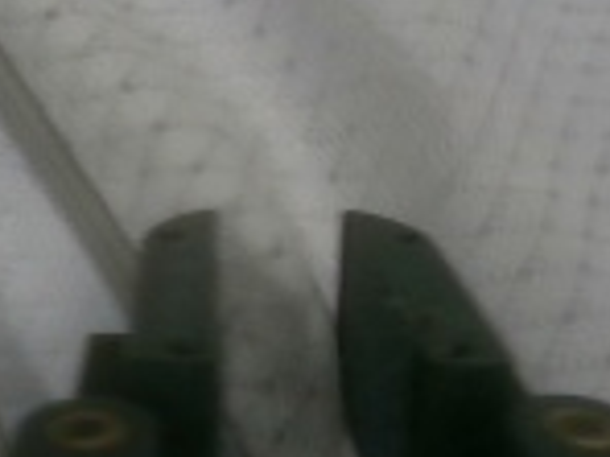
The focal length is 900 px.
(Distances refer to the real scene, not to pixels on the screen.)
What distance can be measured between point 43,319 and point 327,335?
1.16 inches

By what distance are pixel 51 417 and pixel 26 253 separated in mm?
28

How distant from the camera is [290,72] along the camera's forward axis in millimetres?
110

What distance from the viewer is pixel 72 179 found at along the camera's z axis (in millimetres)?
94

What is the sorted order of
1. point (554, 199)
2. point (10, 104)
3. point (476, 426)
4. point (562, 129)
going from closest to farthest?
point (476, 426) < point (10, 104) < point (554, 199) < point (562, 129)

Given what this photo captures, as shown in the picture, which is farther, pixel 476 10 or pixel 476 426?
pixel 476 10

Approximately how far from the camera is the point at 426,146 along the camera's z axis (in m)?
0.11

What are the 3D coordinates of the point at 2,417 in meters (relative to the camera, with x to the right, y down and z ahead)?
(-0.030, 0.019, 0.087)

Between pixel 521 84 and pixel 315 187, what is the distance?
0.05m

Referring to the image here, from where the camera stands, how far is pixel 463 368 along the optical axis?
0.07m

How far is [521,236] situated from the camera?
0.355 feet

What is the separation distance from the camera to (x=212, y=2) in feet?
0.37

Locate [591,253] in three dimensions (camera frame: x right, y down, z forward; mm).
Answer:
(36, 3, 118)

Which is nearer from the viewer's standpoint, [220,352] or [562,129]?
[220,352]

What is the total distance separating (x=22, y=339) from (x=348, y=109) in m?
0.05

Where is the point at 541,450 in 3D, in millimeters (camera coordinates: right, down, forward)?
(17, 16, 68)

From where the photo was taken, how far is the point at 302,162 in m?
0.10

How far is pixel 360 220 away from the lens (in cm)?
9.5

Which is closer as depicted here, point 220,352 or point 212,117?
point 220,352

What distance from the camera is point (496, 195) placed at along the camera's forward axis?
0.11 metres

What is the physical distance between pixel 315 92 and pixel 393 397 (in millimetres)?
44

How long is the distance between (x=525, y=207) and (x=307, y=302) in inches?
1.24

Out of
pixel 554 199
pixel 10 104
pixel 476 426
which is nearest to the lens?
pixel 476 426
